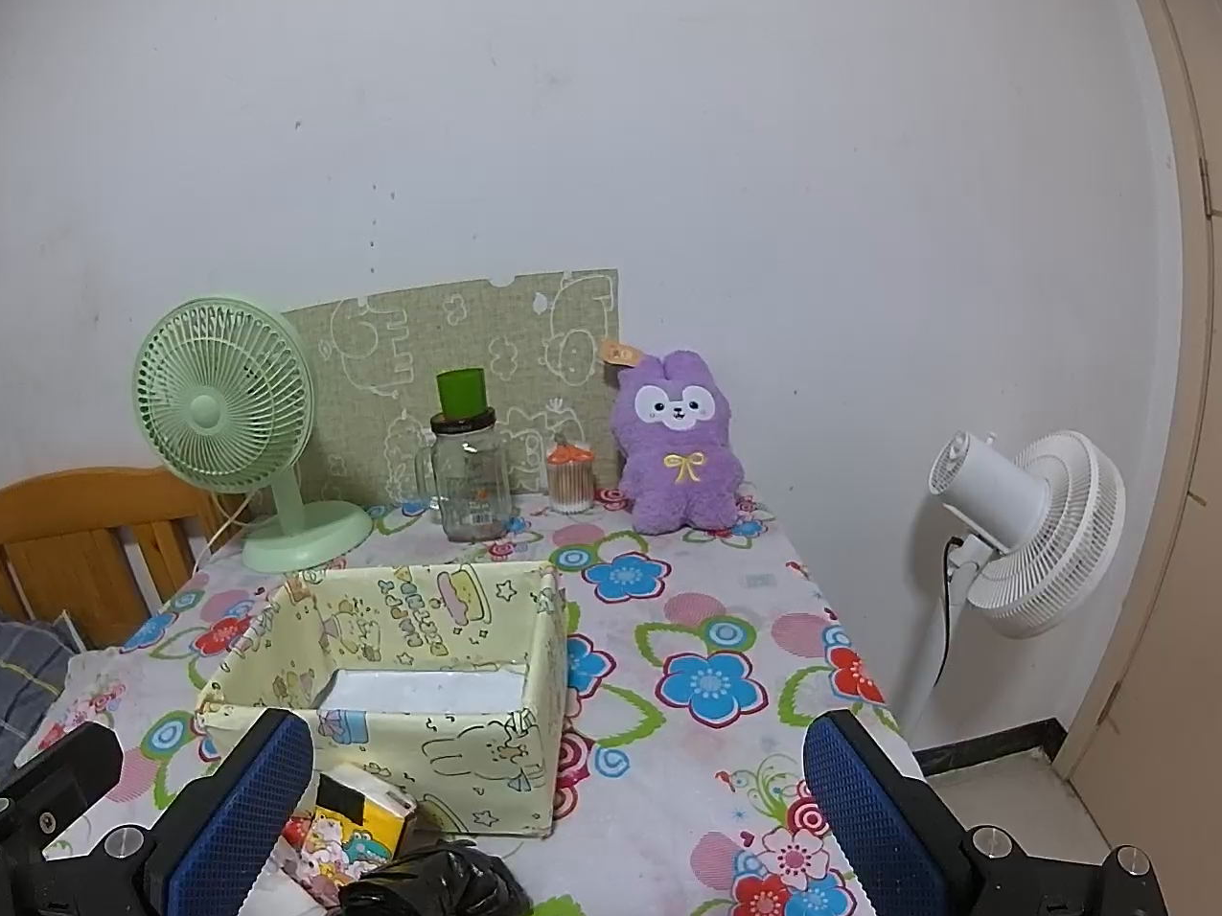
Prompt: A point one quarter of the way from the white floor fan located at x=1044, y=515 toward the green desk fan located at x=219, y=380 lies on which side of the white floor fan located at x=1044, y=515, left or right?
Response: Left

Prompt: If a laser dot intended for the white floor fan located at x=1044, y=515 fell on the green desk fan located at x=219, y=380, would the dot be off to the left or right of where it should be?
Response: Left

